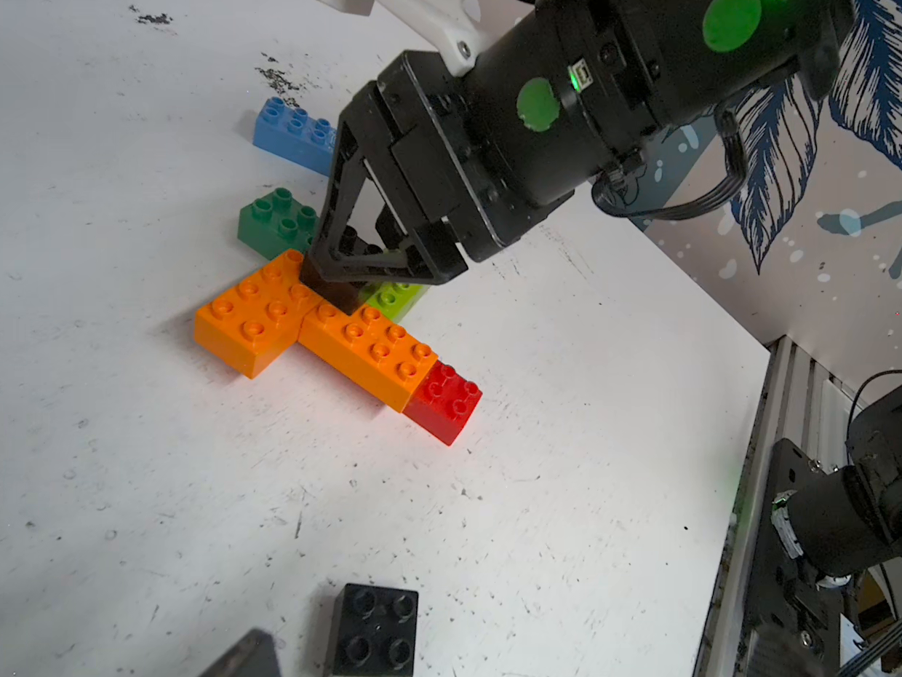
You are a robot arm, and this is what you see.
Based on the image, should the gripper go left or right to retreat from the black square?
Right
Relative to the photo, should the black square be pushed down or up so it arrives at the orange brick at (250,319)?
Up
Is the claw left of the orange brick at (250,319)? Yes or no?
No
